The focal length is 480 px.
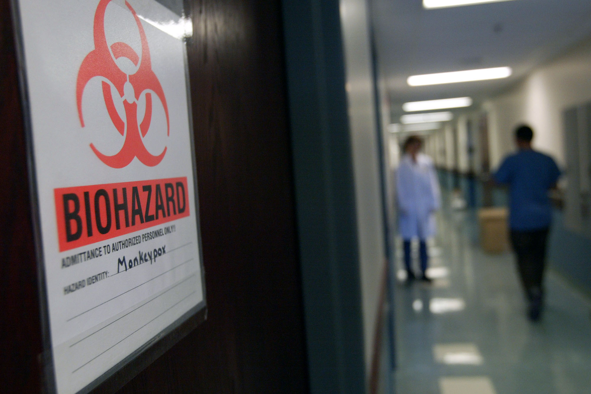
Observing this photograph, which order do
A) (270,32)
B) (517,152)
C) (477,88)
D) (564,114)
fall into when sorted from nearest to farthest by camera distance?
(270,32)
(517,152)
(564,114)
(477,88)

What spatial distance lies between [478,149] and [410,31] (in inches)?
325

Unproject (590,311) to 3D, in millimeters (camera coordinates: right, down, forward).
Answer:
(2481, 964, 4020)

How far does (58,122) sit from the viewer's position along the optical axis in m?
0.33

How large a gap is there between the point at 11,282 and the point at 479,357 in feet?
11.4

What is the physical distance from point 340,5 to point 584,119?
4186 millimetres

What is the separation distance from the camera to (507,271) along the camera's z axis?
18.4 ft

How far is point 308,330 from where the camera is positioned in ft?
3.42

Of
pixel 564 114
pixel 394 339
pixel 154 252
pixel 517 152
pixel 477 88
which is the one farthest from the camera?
pixel 477 88

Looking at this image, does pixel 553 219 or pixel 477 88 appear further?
pixel 477 88

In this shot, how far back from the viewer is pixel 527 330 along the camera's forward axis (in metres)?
3.73

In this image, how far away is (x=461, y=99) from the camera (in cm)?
898

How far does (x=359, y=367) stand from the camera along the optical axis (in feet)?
3.52

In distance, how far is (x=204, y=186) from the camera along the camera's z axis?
0.60 m

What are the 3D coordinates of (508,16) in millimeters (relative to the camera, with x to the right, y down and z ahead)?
(1657, -1408, 3721)

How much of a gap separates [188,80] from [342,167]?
55 centimetres

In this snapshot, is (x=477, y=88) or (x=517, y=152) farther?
(x=477, y=88)

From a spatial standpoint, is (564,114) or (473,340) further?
(564,114)

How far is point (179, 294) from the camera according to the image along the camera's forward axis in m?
0.50

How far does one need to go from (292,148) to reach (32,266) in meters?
0.74

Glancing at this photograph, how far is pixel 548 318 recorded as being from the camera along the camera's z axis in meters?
3.96

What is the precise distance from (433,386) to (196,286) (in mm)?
2790

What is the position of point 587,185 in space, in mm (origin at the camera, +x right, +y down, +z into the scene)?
(2643, -104, 4324)
